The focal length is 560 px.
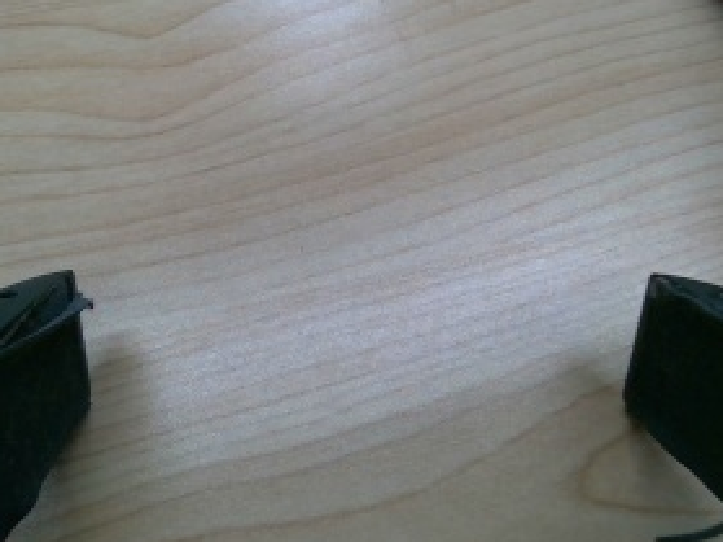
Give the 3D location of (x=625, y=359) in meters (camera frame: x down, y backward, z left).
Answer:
(0.016, -0.106, -0.047)

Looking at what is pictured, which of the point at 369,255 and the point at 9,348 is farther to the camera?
the point at 369,255

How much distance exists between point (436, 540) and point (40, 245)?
9.1cm

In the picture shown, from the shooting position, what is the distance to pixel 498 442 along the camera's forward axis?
0.321ft

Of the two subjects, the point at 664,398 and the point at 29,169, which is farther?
the point at 29,169

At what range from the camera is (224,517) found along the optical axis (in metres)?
0.088

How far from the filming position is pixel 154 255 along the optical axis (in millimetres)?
107

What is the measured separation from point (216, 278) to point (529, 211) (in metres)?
0.064

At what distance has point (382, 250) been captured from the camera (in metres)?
0.111

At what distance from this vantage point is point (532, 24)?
142 mm

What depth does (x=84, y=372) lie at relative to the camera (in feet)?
0.277

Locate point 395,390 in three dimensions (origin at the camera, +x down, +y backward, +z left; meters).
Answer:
(0.021, -0.100, -0.006)

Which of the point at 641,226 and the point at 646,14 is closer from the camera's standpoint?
the point at 641,226

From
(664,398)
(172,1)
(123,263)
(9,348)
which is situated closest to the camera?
(9,348)

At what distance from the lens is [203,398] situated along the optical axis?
0.096 metres

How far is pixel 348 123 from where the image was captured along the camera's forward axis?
0.124m

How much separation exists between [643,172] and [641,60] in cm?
3.2

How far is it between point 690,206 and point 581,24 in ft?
0.172

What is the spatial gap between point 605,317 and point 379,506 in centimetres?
5.4

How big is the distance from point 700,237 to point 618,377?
36mm

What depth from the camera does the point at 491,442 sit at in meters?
0.098

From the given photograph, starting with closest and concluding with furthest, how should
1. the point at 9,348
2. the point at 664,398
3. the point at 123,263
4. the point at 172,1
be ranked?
the point at 9,348, the point at 664,398, the point at 123,263, the point at 172,1

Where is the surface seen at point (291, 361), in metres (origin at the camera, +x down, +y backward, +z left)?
(0.016, -0.100, 0.013)
